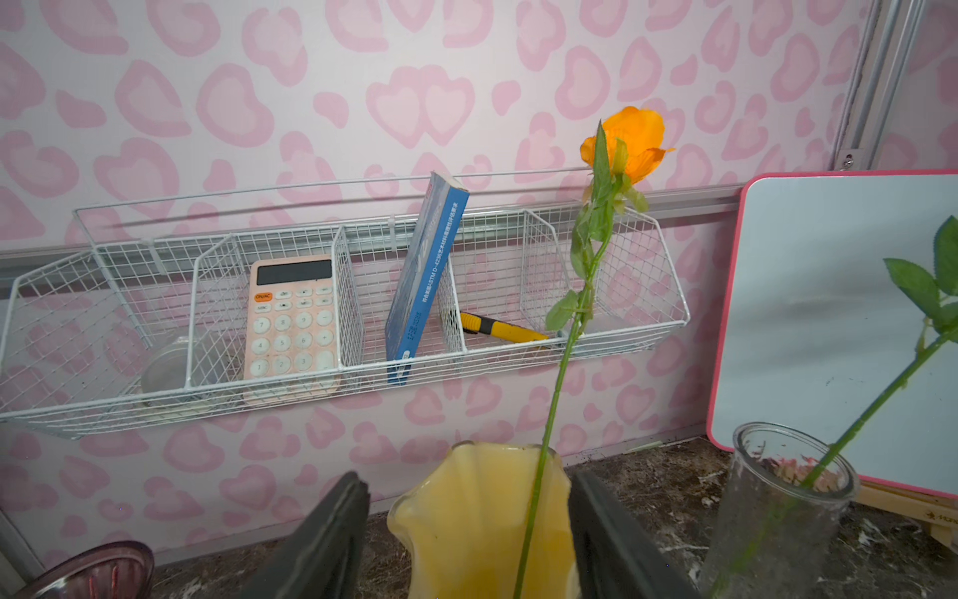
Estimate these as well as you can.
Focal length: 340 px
Measured from the fingertips in the gripper frame, the cream-yellow vase at (467, 549) lies 0.000m to the left, 0.191m down and 0.087m forward.
With respect to the fingers, the orange rose at (632, 142) is located on the right.
Ignoring sideways offset, the orange rose at (632, 142) is ahead of the fingertips along the gripper's pointing direction by 0.239m.
